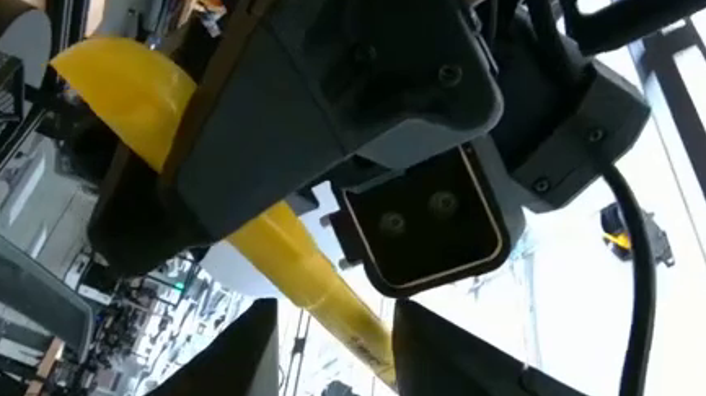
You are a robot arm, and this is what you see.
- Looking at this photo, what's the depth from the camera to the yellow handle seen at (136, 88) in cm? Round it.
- 8 cm.
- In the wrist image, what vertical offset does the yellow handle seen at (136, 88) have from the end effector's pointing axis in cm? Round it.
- 5 cm up.
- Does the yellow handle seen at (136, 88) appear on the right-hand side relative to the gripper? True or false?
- False.
